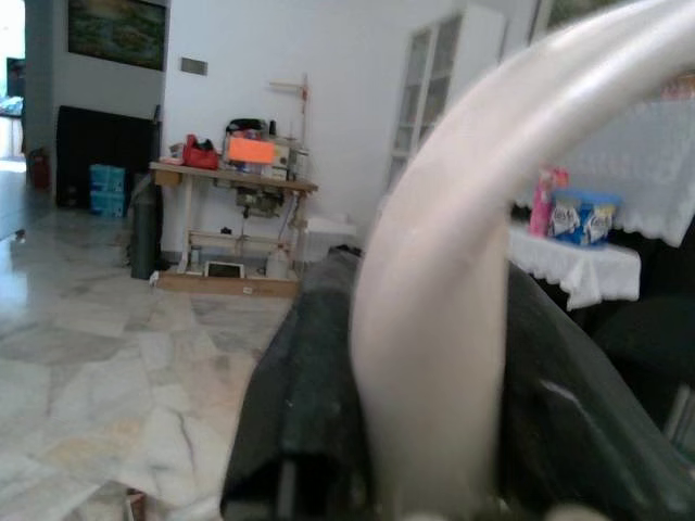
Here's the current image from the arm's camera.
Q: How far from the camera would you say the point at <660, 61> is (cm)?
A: I'd say 8 centimeters.
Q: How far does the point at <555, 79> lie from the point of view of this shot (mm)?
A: About 83 millimeters from the camera.
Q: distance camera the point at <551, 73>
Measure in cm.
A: I'd estimate 8 centimeters.
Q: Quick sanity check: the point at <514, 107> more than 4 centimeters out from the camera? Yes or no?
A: yes
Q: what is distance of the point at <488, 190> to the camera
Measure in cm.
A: Roughly 9 centimeters from the viewpoint.
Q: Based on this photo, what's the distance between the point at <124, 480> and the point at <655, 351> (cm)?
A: I'd say 121 centimeters.
